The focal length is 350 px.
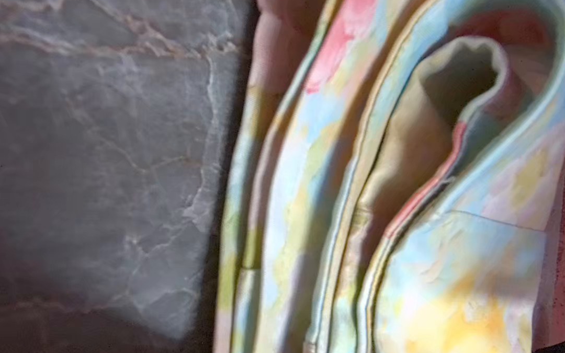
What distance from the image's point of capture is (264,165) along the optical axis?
0.096 meters

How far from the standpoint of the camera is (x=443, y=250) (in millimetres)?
142

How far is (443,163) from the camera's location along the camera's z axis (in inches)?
5.11

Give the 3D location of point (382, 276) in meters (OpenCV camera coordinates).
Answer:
(0.032, 0.032, 0.125)

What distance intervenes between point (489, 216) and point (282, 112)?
102mm

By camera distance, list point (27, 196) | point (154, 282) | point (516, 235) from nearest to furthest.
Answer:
point (27, 196)
point (154, 282)
point (516, 235)

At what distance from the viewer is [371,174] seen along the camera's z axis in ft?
0.389

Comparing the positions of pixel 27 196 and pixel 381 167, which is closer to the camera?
pixel 27 196

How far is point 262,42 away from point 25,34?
5.8 cm

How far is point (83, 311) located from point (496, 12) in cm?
13.9

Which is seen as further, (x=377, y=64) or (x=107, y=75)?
(x=377, y=64)

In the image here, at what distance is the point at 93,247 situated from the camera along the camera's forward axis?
0.227ft

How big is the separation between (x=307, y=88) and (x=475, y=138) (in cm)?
6.7

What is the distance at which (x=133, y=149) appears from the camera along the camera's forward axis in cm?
7.7

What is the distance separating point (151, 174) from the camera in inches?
3.16

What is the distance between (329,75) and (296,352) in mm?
74

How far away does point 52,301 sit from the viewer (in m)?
0.063

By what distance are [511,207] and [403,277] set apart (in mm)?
61

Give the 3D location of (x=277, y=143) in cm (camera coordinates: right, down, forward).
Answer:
(-0.2, -0.8, 9.6)

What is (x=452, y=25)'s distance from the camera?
12.4 centimetres

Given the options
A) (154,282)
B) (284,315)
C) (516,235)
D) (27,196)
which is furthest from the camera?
(516,235)

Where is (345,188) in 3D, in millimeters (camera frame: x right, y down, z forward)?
(17, 4, 110)
